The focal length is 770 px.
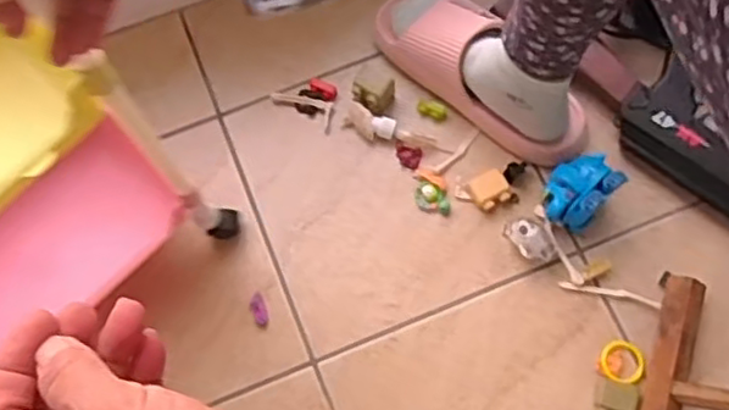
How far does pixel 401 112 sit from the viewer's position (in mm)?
878

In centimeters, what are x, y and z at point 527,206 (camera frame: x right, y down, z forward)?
(17.5, 0.2, 83.0)

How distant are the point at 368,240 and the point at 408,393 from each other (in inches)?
6.51

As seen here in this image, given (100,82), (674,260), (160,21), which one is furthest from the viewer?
(160,21)

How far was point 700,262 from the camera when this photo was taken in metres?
0.81

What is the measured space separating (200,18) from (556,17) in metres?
0.47

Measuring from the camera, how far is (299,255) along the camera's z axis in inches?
32.58

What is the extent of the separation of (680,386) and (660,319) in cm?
7.7

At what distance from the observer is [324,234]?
32.89 inches

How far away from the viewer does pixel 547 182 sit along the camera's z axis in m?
0.83

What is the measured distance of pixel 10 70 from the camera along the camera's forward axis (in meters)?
0.55

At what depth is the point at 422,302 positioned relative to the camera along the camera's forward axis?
0.81 meters

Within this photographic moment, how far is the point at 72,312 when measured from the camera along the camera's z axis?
322 millimetres

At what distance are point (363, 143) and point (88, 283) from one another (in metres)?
0.33

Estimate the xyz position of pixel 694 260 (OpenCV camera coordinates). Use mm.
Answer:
(347, 58, 810)

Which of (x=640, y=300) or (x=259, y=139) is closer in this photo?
(x=640, y=300)

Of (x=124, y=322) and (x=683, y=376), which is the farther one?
(x=683, y=376)

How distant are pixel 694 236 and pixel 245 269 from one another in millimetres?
478

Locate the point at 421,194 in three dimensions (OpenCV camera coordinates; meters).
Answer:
(0.062, -0.011, 0.840)

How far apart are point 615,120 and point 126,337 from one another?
0.65 m

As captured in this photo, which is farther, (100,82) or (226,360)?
(226,360)

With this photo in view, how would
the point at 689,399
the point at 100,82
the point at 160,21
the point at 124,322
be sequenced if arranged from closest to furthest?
the point at 124,322
the point at 100,82
the point at 689,399
the point at 160,21

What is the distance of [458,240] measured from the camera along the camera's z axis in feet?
2.70
